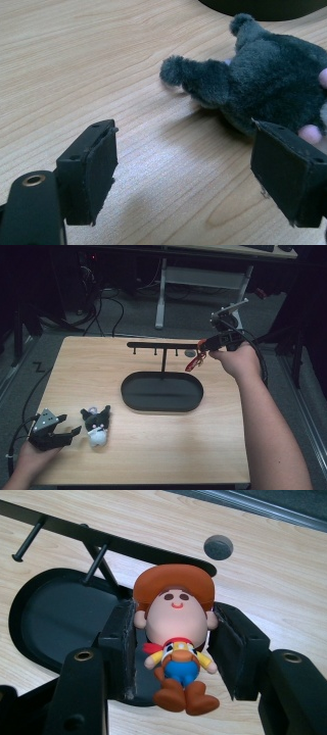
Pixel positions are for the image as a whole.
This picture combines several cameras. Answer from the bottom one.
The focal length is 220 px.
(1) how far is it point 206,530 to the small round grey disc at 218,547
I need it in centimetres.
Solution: 3.8
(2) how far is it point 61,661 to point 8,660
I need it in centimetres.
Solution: 9.1
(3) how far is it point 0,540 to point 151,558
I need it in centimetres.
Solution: 38.6
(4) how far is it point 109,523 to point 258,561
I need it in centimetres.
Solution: 27.0
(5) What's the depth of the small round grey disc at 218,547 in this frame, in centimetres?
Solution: 38.7
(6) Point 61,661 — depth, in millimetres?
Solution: 338
